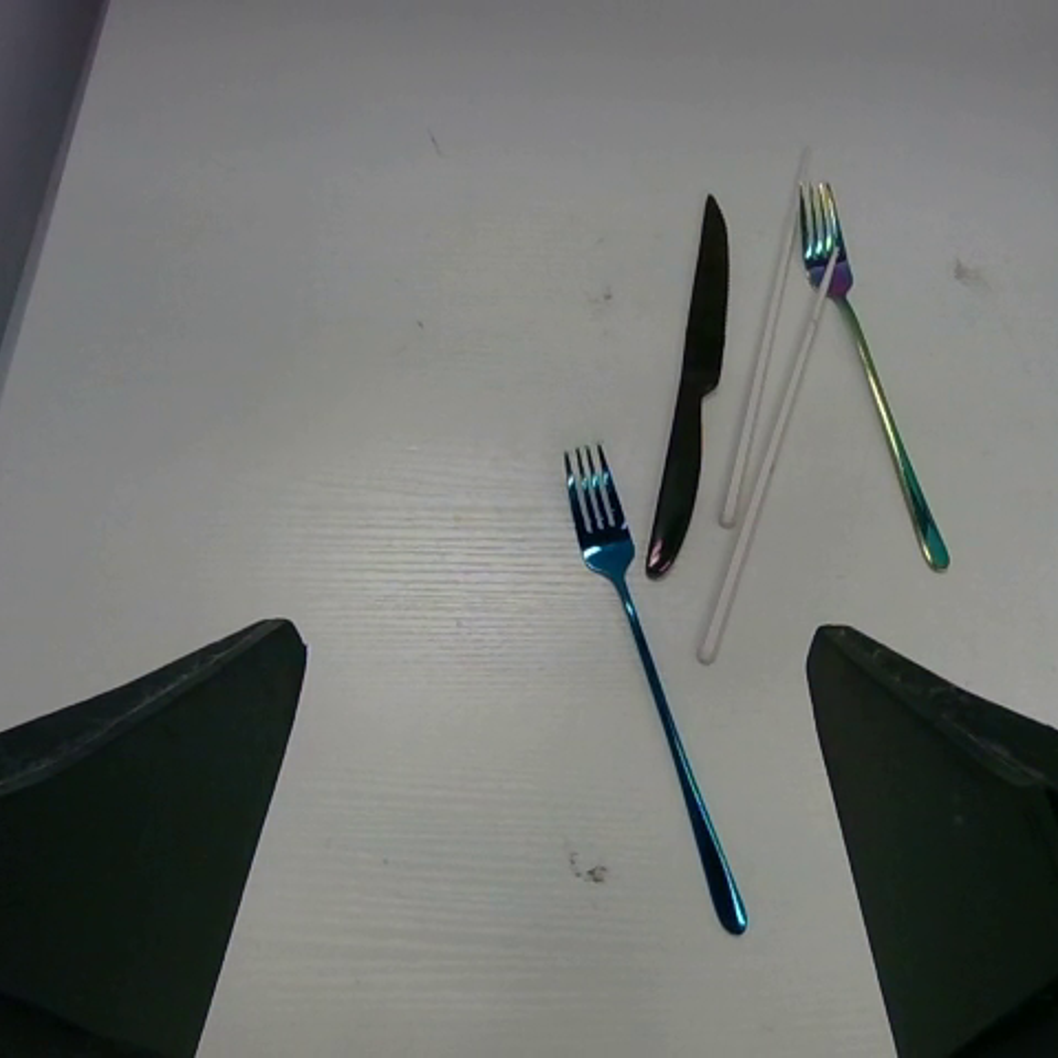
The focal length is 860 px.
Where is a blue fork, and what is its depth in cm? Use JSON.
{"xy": [602, 530], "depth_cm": 38.9}
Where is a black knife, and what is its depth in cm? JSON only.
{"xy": [706, 331], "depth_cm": 42.8}
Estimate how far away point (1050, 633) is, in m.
0.390
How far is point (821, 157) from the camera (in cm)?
47.2
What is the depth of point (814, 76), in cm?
49.2
